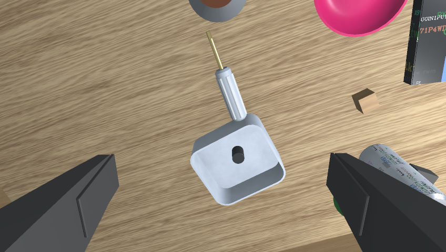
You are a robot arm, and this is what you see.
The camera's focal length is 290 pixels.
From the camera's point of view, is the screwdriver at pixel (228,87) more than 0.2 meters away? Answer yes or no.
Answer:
Yes.
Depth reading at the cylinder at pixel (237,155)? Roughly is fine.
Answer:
About 0.42 meters.
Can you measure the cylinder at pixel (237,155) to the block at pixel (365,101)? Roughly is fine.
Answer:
About 0.19 meters.
